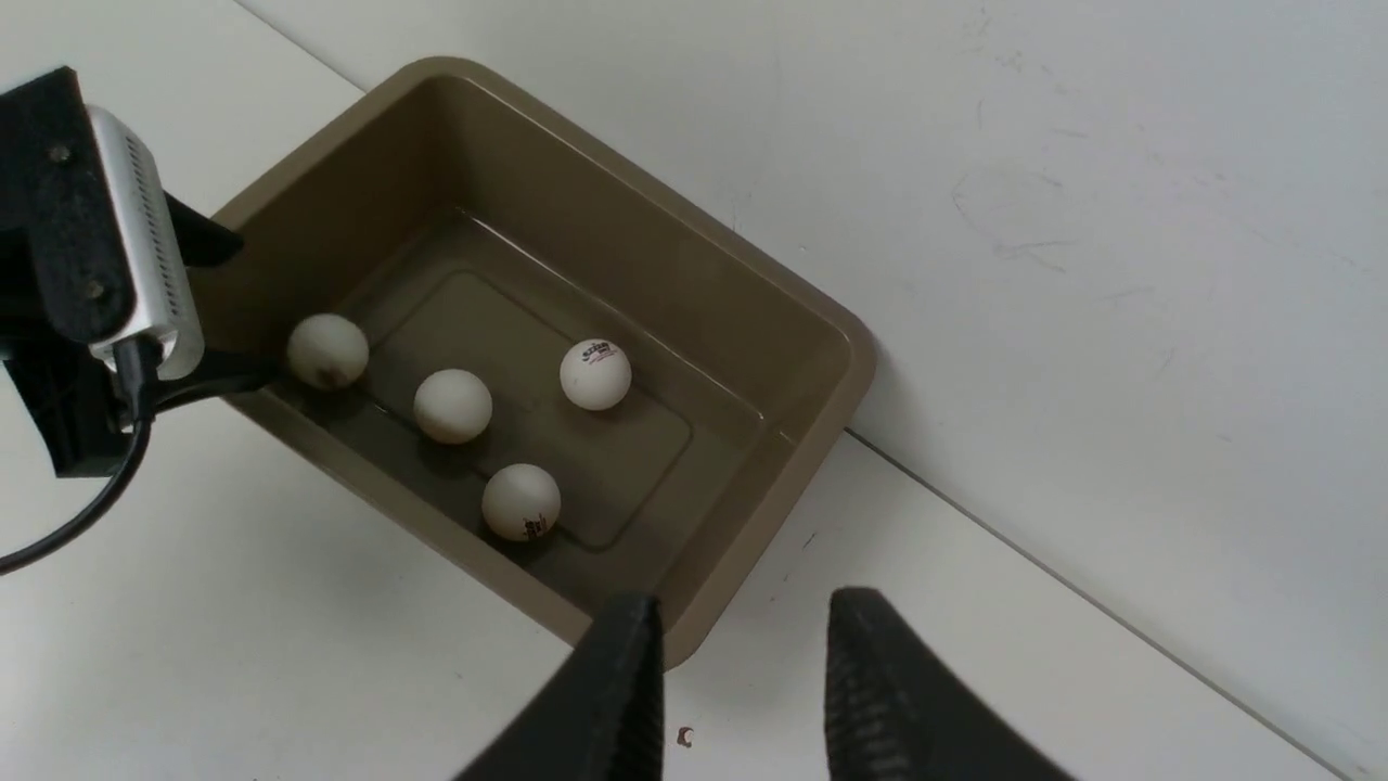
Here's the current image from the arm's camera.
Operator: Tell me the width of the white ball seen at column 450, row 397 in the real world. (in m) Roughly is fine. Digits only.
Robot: 0.04
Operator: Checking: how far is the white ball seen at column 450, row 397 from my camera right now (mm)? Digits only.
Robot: 504
